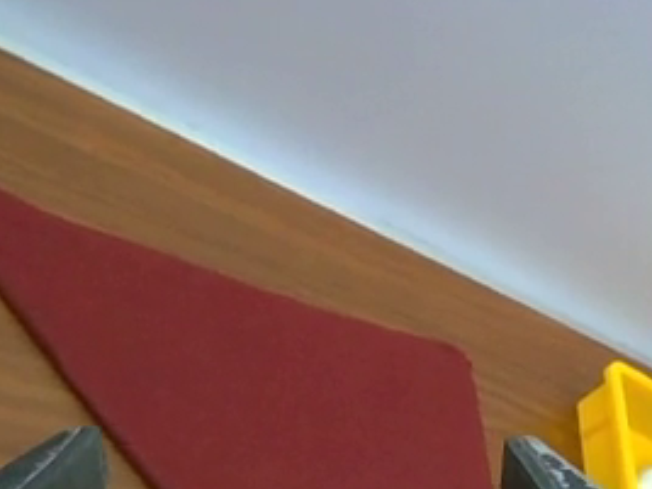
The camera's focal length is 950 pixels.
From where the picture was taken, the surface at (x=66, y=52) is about 77.8 centimetres away.
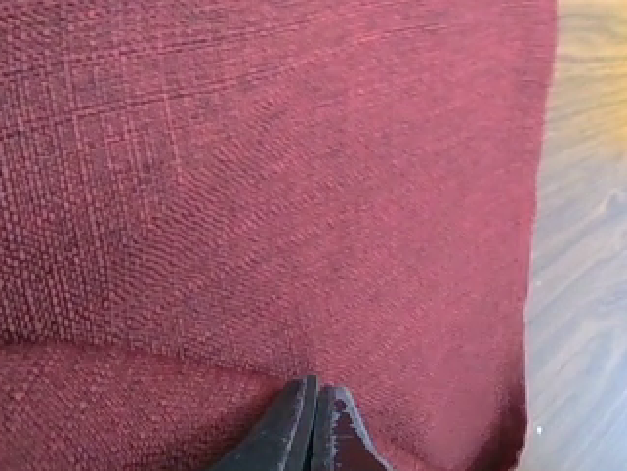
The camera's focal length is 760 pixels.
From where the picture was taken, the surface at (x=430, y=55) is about 17.1 centimetres away.
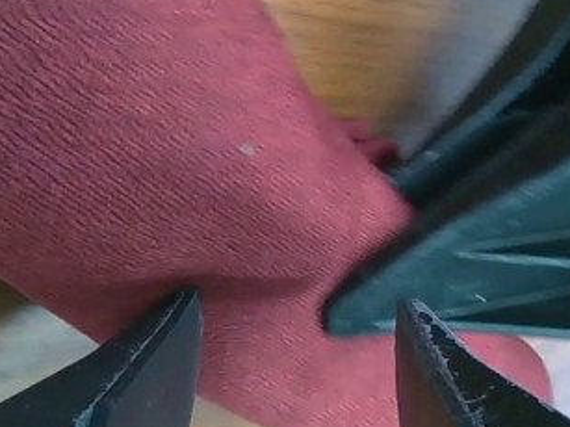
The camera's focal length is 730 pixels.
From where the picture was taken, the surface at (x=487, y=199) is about 16.2 centimetres away.
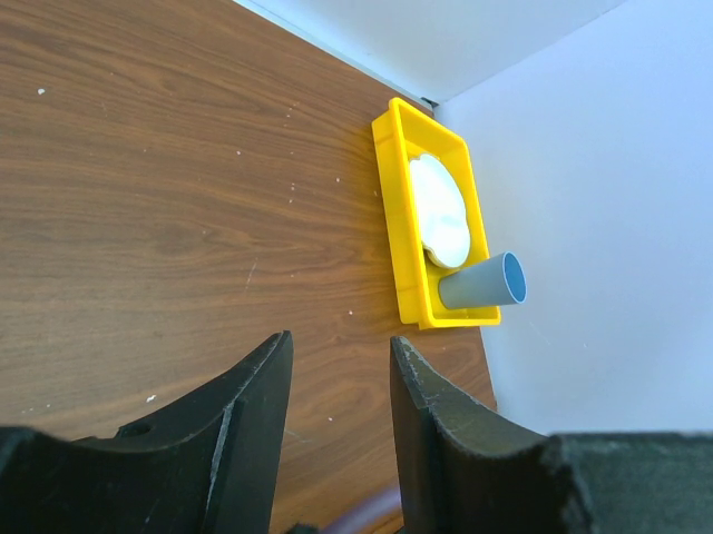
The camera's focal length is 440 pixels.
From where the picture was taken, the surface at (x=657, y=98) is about 72.5 centimetres away.
